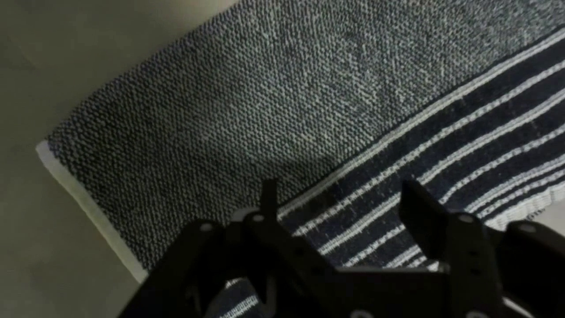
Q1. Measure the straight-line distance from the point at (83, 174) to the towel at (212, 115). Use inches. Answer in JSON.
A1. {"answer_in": 3.5}

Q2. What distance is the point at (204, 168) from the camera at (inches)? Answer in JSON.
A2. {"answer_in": 8.2}

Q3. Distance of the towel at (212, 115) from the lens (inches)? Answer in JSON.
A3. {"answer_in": 8.1}

